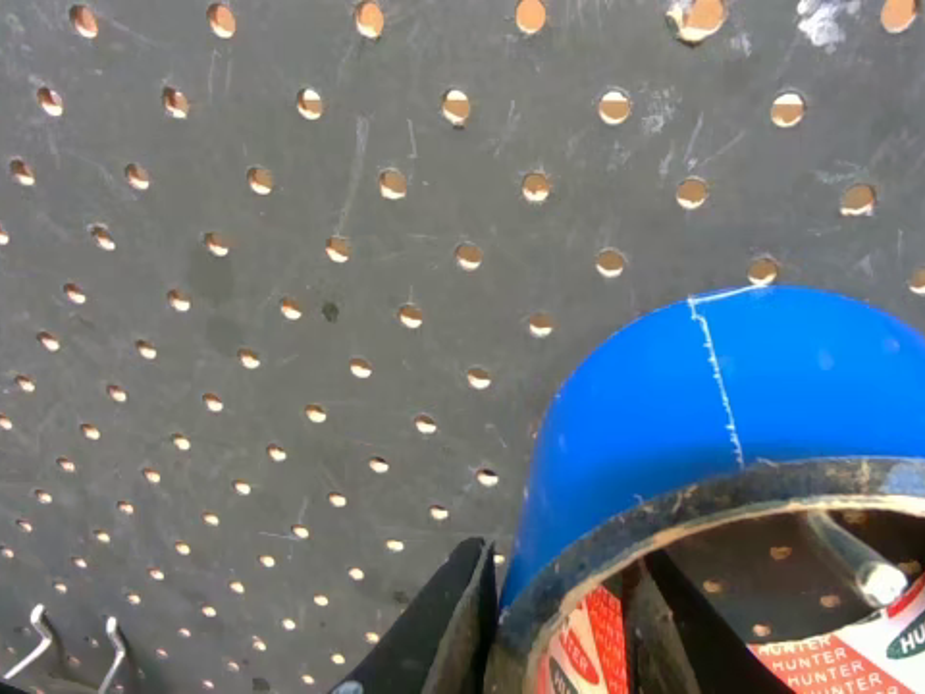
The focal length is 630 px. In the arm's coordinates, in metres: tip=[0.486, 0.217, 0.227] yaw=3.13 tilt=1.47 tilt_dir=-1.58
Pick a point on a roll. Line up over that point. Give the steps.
Roll: at (773, 417)
Spot straight below the gripper: (559, 546)
Error right in the picture ≈ 0.027 m
Error up in the picture ≈ -0.007 m (as if seen from straight overhead; perspective puts the point's pixel above the landing spot)
Picture right, in the arm's axes = (cos(yaw), sin(yaw)) = (cos(3.13), sin(3.13)) = (-1.000, 0.012)
Picture up, in the arm's axes = (-sin(yaw), cos(yaw)) = (-0.012, -1.000)
Move = error right * picture right + error up * picture up = 0.027 * (-1.000, 0.012) + (-0.007) * (-0.012, -1.000) = (-0.027, 0.007) m
New position = tip + move = (0.486, 0.217) + (-0.027, 0.007) = (0.459, 0.224) m
Length of the move = sqrt((-0.027)^2 + 0.007^2) = 0.028 m
Lined up to begin with (within 0.02 m)? 0.028 >= 0.02, so no
